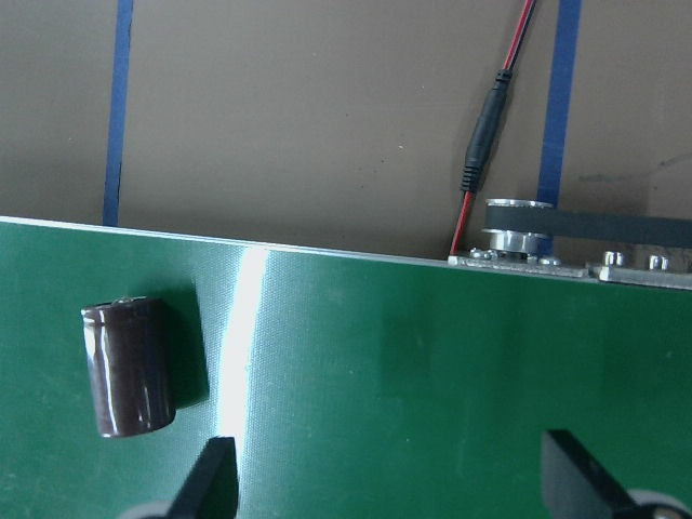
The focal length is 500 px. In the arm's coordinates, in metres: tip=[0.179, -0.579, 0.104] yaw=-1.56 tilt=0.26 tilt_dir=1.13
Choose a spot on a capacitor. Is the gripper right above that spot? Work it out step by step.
Capacitor: at (123, 329)
Spot straight below the gripper: (403, 408)
Error right in the picture ≈ -0.112 m
Error up in the picture ≈ 0.032 m
Picture right, in the arm's axes = (cos(yaw), sin(yaw)) = (cos(-1.56), sin(-1.56)) = (0.011, -1.000)
Picture up, in the arm's axes = (-sin(yaw), cos(yaw)) = (1.000, 0.011)
Move = error right · picture right + error up · picture up = -0.112 · (0.011, -1.000) + 0.032 · (1.000, 0.011) = (0.031, 0.112) m
Target = tip + move = (0.179, -0.579) + (0.031, 0.112) = (0.210, -0.467) m
Distance to move = √(0.031² + 0.112²) = 0.116 m
Lined up (within 0.02 m)? 0.116 ≥ 0.02, so no
